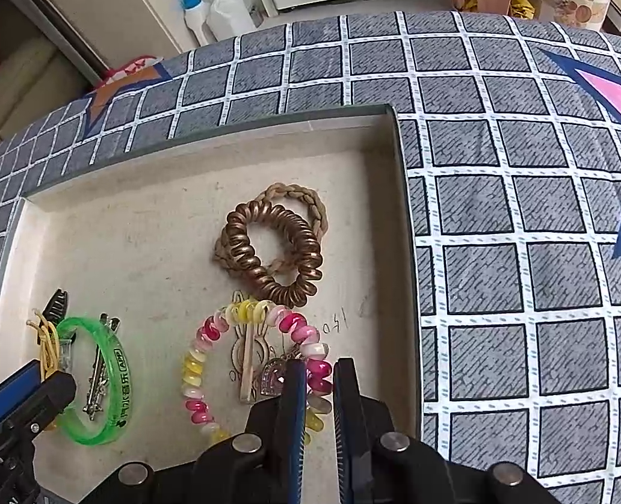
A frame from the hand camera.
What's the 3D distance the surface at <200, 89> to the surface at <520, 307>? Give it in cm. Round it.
approx. 26 centimetres
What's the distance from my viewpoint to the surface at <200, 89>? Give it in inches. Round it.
approx. 10 inches
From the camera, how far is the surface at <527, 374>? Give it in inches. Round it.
approx. 5 inches
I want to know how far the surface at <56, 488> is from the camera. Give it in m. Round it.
approx. 0.17 metres
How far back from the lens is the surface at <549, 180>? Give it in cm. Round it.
approx. 17 centimetres
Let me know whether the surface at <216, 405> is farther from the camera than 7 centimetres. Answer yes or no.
yes
